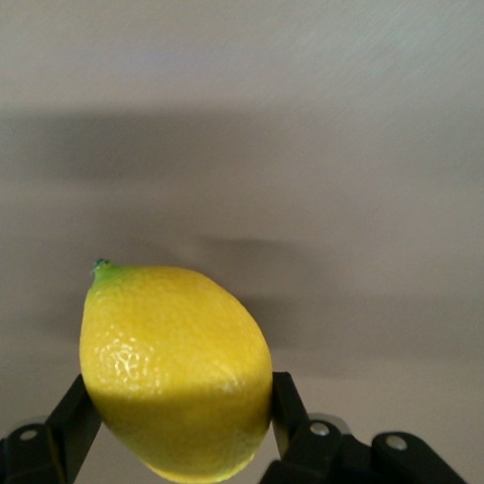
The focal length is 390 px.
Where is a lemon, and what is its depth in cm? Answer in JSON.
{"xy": [175, 360], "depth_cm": 12.7}
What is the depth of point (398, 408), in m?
0.210
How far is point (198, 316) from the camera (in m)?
0.135
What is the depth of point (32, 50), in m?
0.162
